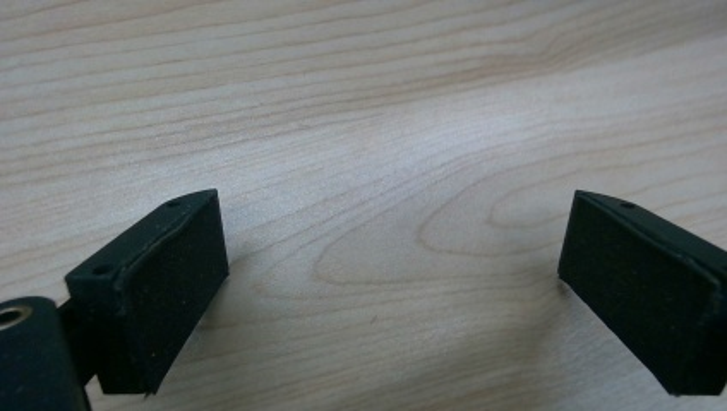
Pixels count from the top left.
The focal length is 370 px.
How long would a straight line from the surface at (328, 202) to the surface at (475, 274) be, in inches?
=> Best guess: 1.8 inches.
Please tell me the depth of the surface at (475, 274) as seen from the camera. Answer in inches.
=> Depth: 3.9 inches.
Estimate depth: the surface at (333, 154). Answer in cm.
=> Close to 11.3 centimetres.
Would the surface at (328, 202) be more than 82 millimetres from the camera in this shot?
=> Yes.
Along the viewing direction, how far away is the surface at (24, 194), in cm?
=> Somewhere near 10.4 centimetres.
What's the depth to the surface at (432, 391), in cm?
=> Looks like 8.6 centimetres.
